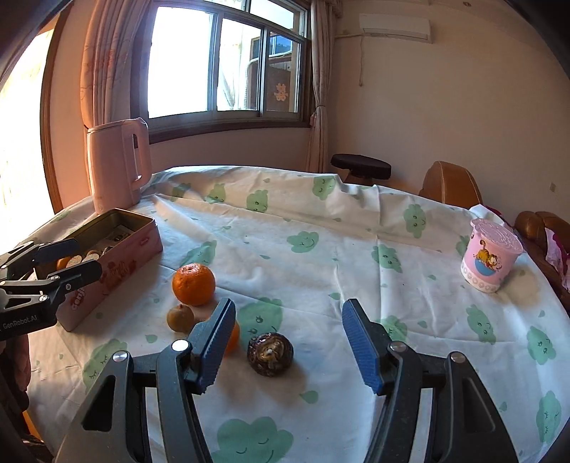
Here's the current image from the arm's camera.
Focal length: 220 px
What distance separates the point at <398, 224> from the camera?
approx. 13.0 inches

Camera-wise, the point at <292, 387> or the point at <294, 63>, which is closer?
the point at <292, 387>

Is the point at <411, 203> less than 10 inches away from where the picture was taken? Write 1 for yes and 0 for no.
0

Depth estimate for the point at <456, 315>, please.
approx. 7.7 inches

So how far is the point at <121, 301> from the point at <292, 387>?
approx. 8.2 inches

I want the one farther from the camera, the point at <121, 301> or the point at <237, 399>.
the point at <121, 301>

